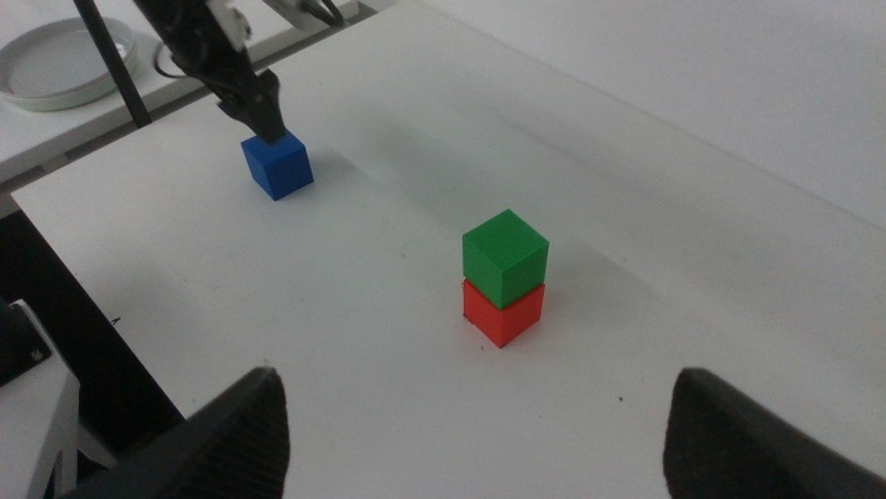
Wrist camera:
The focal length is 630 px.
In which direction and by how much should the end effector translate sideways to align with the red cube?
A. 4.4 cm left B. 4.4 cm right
B
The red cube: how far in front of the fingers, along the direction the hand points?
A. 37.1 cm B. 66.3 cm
A
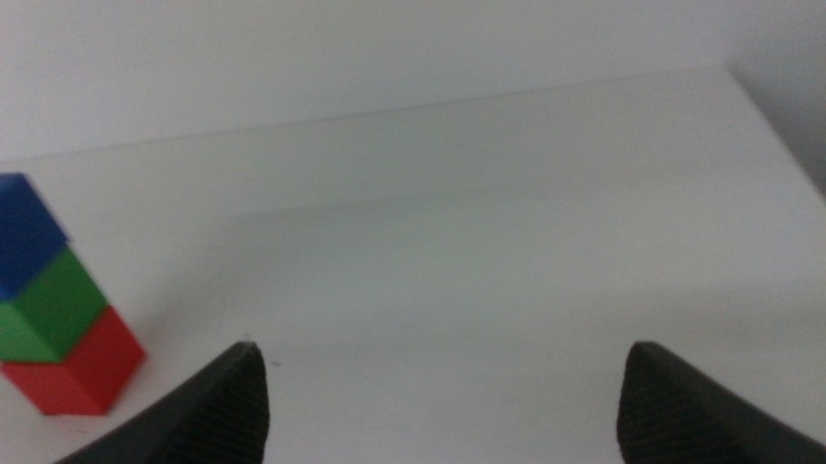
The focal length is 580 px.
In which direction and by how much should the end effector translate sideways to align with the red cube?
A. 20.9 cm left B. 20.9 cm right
A
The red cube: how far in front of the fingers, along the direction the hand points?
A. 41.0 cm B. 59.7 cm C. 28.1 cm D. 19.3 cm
D
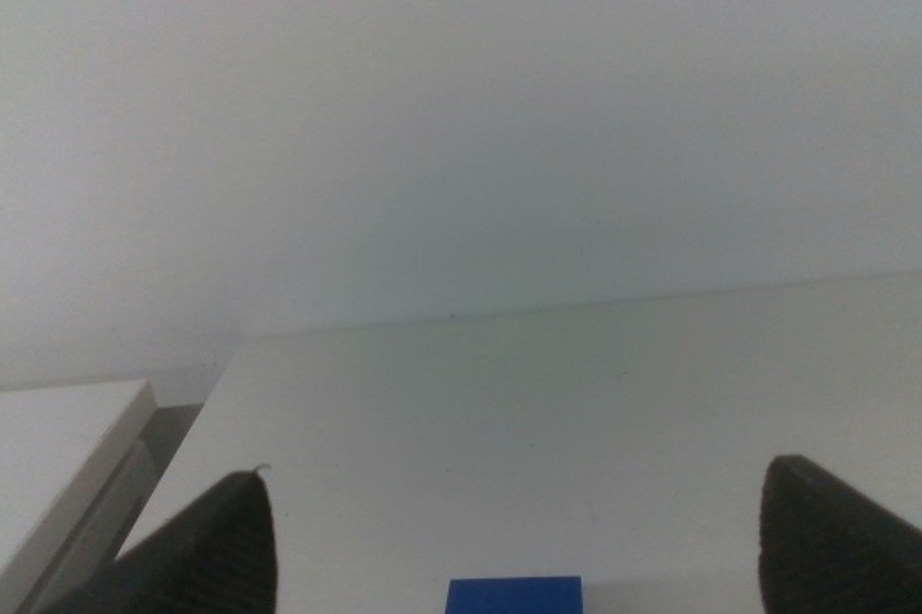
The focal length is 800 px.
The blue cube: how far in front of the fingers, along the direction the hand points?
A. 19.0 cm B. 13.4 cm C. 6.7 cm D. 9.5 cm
B
